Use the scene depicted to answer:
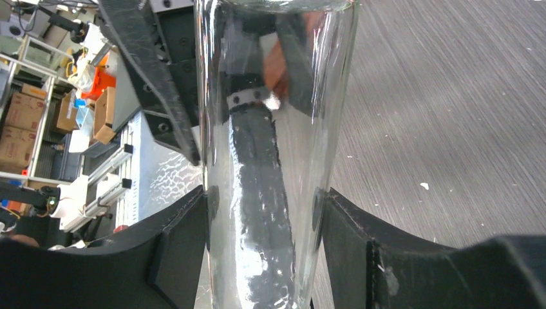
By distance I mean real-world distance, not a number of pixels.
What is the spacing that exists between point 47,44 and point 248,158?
215.99 inches

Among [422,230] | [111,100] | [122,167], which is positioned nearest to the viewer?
[422,230]

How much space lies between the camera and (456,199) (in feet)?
1.022

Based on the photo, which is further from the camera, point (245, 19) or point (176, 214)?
point (176, 214)

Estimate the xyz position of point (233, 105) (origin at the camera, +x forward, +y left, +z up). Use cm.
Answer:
(9.1, 1.2, 1.7)

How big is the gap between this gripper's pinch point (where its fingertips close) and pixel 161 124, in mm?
97

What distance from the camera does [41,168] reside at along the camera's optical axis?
10.994 feet

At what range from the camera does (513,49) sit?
31.3cm

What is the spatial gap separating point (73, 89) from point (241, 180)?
459.7 centimetres

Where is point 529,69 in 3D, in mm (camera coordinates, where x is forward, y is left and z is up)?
(300, -282, 96)

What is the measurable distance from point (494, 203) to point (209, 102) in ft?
1.084

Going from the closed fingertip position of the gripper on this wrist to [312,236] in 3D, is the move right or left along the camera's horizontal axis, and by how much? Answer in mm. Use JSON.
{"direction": "right", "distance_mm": 21}

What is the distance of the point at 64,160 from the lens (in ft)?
11.530

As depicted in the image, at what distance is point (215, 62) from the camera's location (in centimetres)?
8.7

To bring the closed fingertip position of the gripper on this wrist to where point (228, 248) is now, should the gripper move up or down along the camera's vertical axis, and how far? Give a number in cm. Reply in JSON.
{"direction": "down", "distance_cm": 1.9}

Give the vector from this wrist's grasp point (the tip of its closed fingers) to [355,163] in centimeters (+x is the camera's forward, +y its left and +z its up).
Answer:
(24.8, -12.6, 1.0)

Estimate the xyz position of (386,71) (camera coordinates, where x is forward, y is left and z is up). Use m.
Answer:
(0.402, -0.170, 0.126)

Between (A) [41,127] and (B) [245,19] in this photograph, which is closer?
(B) [245,19]

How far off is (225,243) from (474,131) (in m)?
0.331

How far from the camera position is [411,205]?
34.0 cm

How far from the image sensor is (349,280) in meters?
0.094

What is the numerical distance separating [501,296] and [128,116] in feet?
3.329

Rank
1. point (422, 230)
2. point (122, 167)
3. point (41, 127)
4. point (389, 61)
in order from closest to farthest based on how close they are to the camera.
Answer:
1. point (422, 230)
2. point (389, 61)
3. point (122, 167)
4. point (41, 127)

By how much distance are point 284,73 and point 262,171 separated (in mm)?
34

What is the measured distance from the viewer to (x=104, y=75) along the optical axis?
290.0 cm

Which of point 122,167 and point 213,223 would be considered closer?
point 213,223

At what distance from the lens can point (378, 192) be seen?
36.8 cm
